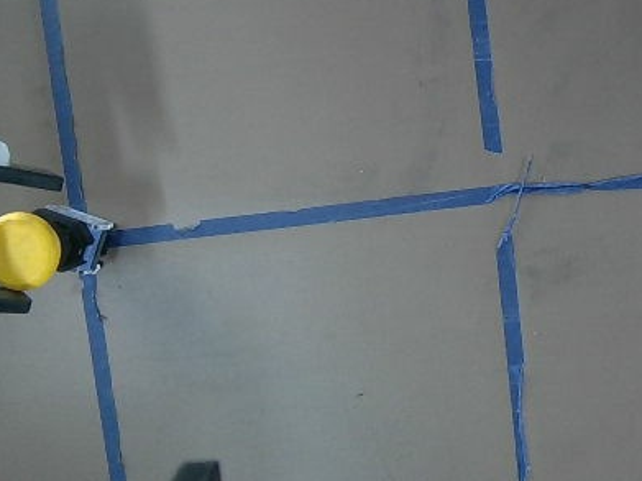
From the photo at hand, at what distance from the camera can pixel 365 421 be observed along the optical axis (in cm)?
45.4

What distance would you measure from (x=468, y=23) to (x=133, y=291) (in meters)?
0.247

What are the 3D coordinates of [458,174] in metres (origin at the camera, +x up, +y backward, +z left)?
(0.037, -0.428, -0.078)

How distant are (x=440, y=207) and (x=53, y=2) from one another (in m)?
0.250

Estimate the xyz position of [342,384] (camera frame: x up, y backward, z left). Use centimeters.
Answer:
(-8.5, -45.3, -1.3)

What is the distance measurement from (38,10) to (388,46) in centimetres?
20.0

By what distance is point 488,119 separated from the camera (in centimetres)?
42.2

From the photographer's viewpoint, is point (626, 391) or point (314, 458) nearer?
point (626, 391)

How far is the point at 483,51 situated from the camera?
0.417 meters

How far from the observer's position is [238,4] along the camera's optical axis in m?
0.430

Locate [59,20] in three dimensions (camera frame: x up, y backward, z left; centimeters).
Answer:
(12.6, -44.4, 14.8)

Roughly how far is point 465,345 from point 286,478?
133 millimetres

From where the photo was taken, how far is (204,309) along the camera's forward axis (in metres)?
0.457

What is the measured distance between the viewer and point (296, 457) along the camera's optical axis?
1.517ft

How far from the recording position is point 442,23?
1.371ft

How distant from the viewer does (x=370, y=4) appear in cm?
42.1

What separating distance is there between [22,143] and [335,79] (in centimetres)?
18.6

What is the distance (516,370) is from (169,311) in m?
0.205

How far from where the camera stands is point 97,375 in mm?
470

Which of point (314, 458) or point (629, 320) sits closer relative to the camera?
point (629, 320)

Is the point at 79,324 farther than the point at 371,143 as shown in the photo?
Yes
